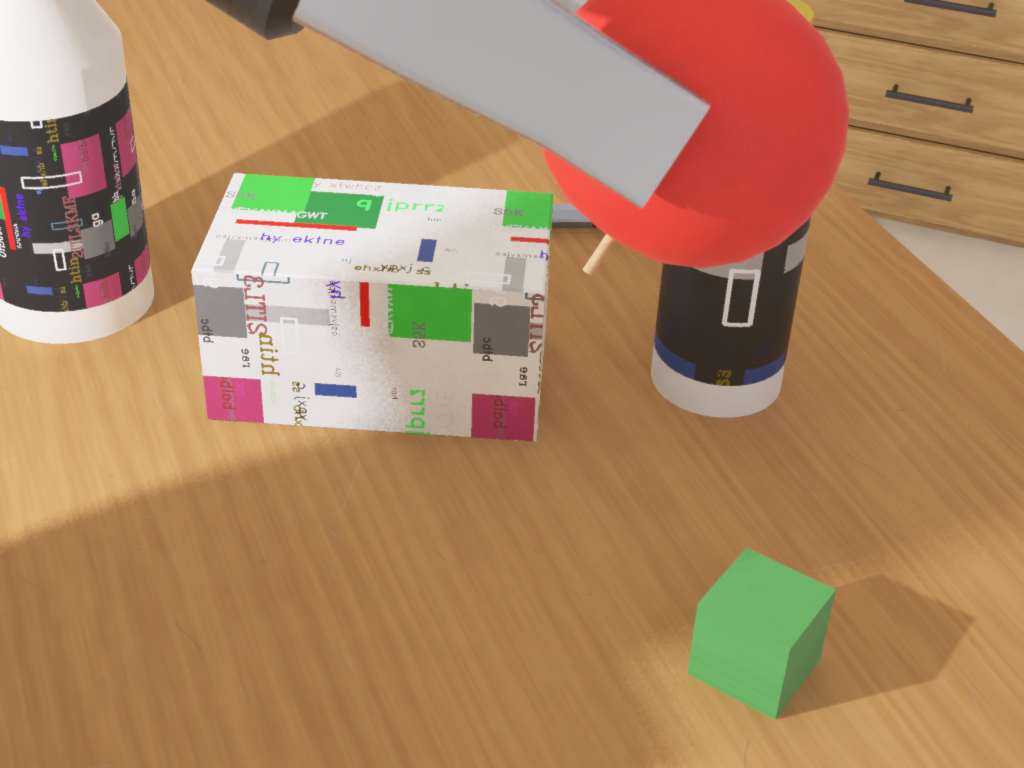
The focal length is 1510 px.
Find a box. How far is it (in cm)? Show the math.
Location: (375, 306)
Endpoints: (194, 295), (545, 317)
Size in the image = √((545 - 194)² + (317 - 295)²) = 352 px
Physical size ≈ 12.3 cm
Depth = focal length × physical size / size in the image = 1510 × 12.3 / 352 = 52.8 cm
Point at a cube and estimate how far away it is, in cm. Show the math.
Location: (760, 632)
Endpoints: (726, 693), (791, 569)
Size in the image = √((791 - 726)² + (693 - 569)²) = 140 px
Physical size ≈ 4.3 cm
Depth = focal length × physical size / size in the image = 1510 × 4.3 / 140 = 46.4 cm
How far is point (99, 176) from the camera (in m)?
0.565
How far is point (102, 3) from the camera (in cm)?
86.6
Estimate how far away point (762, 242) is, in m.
0.311
